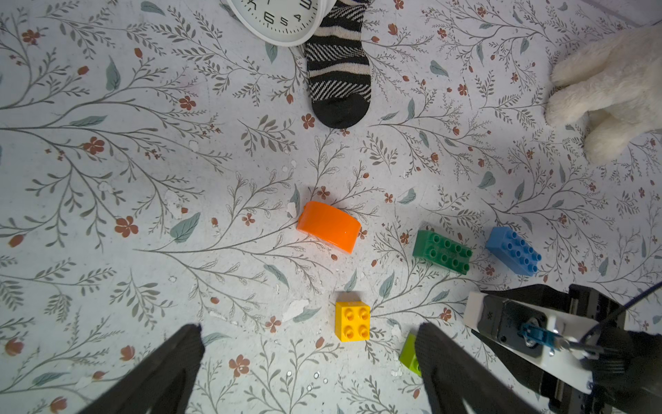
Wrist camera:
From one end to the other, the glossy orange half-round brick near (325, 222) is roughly 6.0 cm.
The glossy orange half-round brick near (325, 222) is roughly 3.2 cm across.
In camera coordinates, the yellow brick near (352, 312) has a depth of 23.6 cm.
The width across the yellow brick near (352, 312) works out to 3.5 cm.
